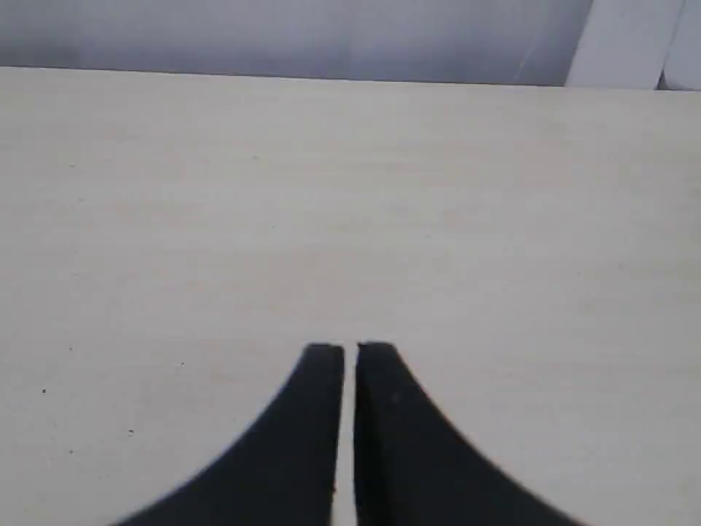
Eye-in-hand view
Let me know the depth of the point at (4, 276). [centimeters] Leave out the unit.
38.4

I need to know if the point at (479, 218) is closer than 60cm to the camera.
Yes

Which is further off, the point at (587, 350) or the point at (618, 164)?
point at (618, 164)

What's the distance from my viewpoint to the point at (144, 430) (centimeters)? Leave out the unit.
30.6

